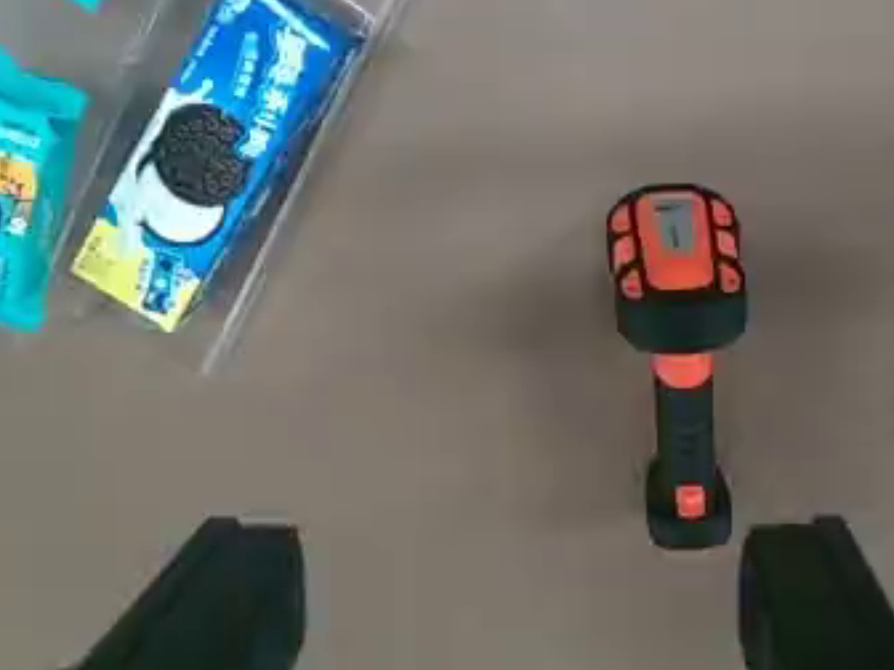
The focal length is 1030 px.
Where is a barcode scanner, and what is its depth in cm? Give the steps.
Pixel: (669, 338)
Edge pixels: (666, 187), (711, 545)
Size in the image = sqrt((711 - 666)^2 + (545 - 187)^2) = 361 px
Physical size: about 20.1 cm
Distance = focal length * physical size / size in the image = 1030 * 20.1 / 361 = 57.3 cm
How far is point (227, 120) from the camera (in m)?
0.499
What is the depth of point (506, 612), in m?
0.665
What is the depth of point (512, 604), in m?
0.663
